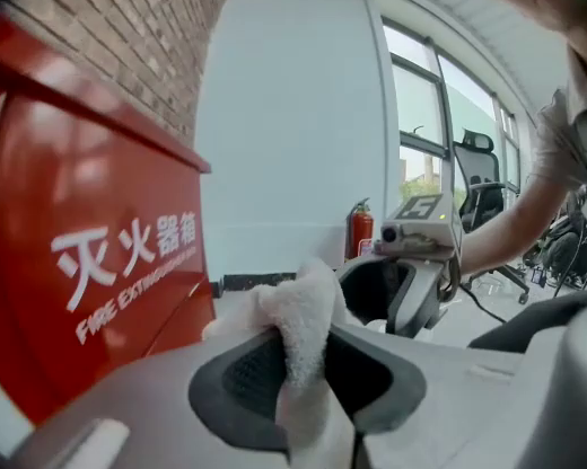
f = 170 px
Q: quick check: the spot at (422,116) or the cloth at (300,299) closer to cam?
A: the cloth at (300,299)
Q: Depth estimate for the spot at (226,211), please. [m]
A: approximately 0.82 meters
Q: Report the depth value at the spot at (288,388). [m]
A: approximately 0.09 meters
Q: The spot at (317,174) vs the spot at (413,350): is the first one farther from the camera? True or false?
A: true
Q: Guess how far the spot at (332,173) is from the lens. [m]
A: approximately 0.86 meters
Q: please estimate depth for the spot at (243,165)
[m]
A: approximately 0.80 meters
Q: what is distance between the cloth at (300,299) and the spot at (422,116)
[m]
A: approximately 1.99 meters
